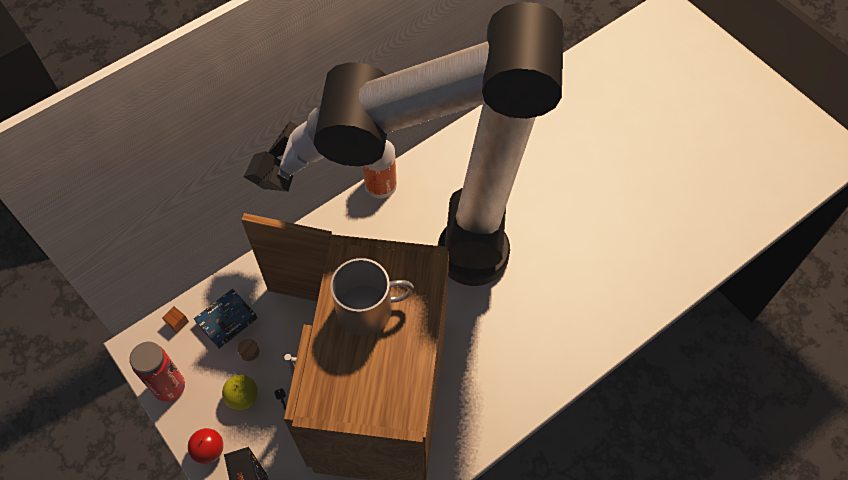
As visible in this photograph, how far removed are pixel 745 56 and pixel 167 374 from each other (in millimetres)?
1424

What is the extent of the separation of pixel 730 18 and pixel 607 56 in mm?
293

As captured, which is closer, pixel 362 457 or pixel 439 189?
pixel 362 457

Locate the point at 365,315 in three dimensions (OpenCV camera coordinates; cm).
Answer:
(-8.6, 11.2, 128.3)

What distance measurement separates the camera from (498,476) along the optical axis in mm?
2378

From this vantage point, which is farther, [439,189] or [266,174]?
[439,189]

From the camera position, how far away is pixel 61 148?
1683 millimetres

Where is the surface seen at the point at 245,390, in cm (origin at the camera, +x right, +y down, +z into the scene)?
(-31.7, 26.7, 154.3)

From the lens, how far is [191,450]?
4.913ft

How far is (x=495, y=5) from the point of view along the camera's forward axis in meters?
2.29

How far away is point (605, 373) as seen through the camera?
1.61m

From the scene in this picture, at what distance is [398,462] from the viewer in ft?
4.56

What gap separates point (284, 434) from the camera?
156.0 centimetres

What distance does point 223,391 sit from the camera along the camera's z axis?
1.55 metres

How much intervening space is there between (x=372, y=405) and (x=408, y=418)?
0.188 ft

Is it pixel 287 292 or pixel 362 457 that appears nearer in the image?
pixel 362 457

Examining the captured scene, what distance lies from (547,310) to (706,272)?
329 mm
